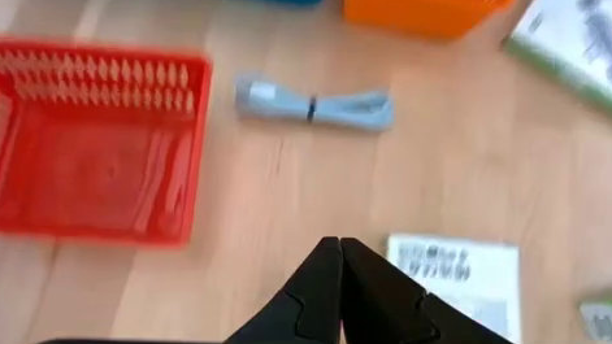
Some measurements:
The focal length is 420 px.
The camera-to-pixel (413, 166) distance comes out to twenty-nine centimetres.
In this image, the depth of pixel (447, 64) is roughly thirty-two centimetres.
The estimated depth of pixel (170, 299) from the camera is twenty-five centimetres.
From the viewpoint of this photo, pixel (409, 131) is thirty centimetres away.
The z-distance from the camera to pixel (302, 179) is twenty-eight centimetres.
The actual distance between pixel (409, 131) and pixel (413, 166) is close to three centimetres.
